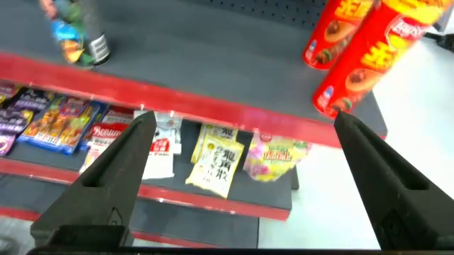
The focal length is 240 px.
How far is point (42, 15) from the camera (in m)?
0.406
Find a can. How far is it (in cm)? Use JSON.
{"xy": [398, 20], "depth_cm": 24.5}
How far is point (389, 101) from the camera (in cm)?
180.2
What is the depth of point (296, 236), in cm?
111.3
